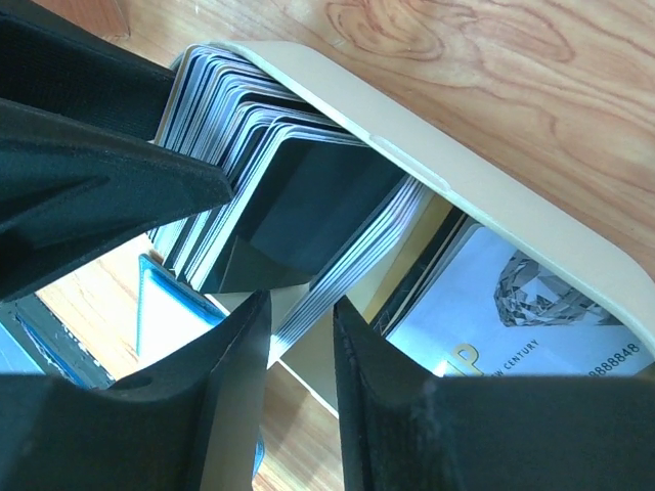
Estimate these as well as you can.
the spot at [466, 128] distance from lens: 147 mm
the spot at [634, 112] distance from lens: 121 mm
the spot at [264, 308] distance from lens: 131 mm
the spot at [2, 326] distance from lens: 523 mm
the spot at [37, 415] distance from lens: 32 mm
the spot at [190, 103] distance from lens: 132 mm
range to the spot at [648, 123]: 121 mm
